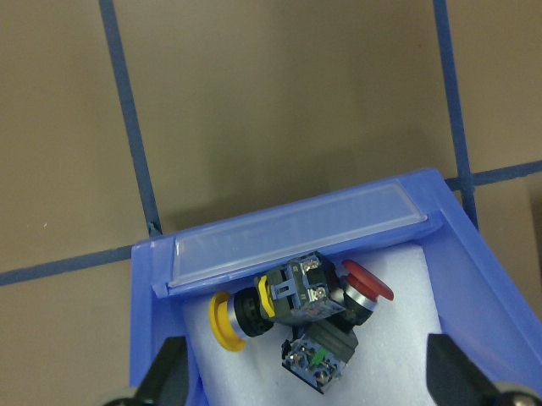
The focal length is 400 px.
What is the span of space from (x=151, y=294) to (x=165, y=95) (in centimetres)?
14.2

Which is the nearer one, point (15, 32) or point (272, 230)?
point (272, 230)

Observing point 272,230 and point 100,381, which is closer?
point 272,230

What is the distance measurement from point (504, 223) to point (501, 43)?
138 millimetres

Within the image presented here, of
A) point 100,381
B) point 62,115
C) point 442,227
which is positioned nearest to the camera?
point 442,227

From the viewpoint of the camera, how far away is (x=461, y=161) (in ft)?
0.996

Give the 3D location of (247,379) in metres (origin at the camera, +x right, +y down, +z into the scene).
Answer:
(-0.022, 0.128, 0.288)

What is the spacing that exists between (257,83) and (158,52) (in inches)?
2.88

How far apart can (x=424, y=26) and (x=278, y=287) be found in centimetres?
21.8

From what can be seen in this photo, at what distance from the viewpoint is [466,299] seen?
23.6cm

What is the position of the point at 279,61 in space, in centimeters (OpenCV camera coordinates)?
(0.1, -10.4, 28.6)

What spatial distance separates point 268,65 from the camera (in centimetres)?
28.6

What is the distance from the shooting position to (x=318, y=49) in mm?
287

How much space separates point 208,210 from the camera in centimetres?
29.6

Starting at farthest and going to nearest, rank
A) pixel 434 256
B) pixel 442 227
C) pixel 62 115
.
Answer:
pixel 62 115 → pixel 434 256 → pixel 442 227

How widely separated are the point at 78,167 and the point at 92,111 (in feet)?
0.139

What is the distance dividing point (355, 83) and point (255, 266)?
15.7 cm

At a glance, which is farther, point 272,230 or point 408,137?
point 408,137

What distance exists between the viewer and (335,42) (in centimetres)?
28.7

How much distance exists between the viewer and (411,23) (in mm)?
289

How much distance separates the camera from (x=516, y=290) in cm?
20.2

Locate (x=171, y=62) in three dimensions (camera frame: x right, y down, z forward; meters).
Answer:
(-0.076, -0.102, 0.282)

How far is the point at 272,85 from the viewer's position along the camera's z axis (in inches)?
11.34
